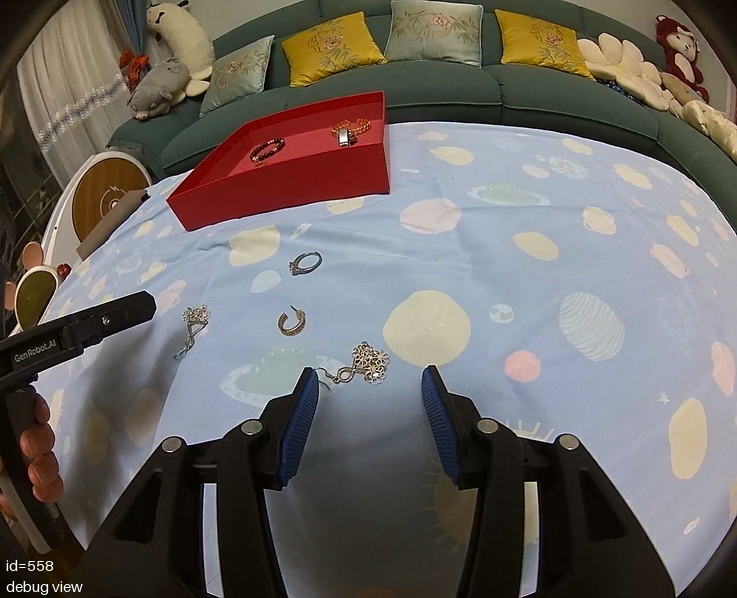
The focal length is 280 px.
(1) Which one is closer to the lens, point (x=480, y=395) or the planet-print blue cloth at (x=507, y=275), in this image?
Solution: point (x=480, y=395)
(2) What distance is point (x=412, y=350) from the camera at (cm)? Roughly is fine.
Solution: 14
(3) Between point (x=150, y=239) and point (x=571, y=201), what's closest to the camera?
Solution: point (x=571, y=201)
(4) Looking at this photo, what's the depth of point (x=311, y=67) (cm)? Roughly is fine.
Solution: 88
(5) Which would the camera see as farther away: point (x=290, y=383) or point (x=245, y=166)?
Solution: point (x=245, y=166)
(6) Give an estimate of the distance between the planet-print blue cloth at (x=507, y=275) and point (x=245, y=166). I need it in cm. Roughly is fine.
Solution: 38
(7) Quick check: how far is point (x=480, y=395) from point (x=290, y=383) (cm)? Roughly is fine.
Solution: 10
